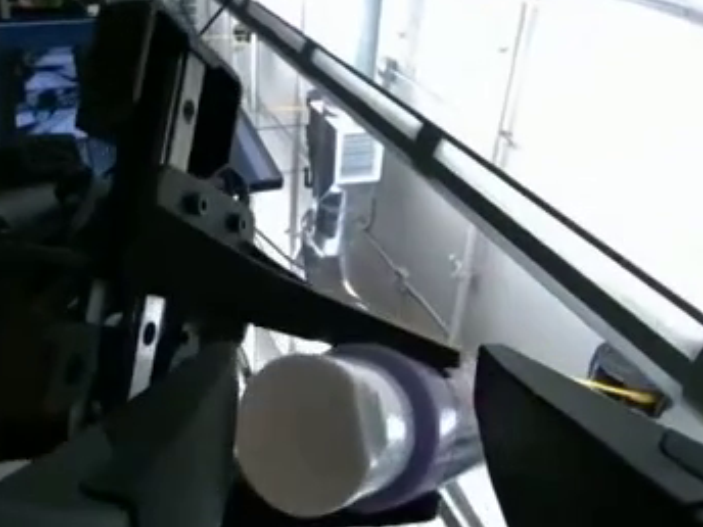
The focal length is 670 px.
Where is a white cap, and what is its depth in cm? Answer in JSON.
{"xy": [325, 436], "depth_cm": 11.3}
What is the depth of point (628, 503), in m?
0.064
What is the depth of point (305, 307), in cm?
15.7
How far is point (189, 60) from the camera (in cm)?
18.4
